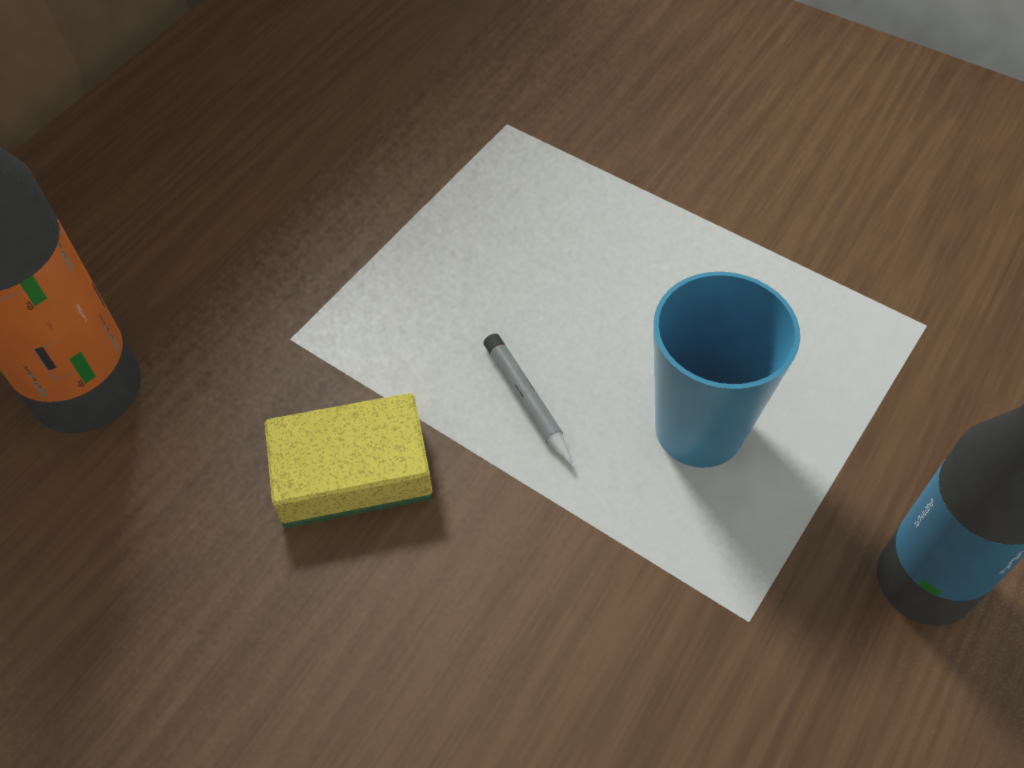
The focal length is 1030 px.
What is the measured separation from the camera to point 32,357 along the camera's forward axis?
0.623 metres

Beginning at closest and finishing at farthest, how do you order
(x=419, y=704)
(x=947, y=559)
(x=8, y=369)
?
1. (x=947, y=559)
2. (x=419, y=704)
3. (x=8, y=369)

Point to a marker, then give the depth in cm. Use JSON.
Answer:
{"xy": [527, 395], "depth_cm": 69.3}

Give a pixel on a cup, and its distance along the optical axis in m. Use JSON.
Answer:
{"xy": [718, 348], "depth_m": 0.667}

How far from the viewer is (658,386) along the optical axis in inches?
24.72

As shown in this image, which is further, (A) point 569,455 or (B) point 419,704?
(A) point 569,455

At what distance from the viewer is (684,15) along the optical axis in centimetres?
93.3

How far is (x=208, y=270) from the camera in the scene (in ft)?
2.541

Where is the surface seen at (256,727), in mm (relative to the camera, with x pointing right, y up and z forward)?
(-146, -196, 587)

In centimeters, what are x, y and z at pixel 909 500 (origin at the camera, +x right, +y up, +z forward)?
(25.5, -7.5, 66.0)

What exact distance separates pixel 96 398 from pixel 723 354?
412 millimetres

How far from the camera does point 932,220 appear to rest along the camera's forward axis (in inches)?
31.20

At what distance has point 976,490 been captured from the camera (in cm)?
50.4

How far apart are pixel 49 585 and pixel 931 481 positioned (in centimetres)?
52.4

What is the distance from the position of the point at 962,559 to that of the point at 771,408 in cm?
18.5

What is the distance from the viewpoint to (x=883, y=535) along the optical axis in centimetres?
64.7

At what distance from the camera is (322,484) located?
0.634 m

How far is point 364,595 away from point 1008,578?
1.295ft

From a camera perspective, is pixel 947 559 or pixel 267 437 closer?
pixel 947 559
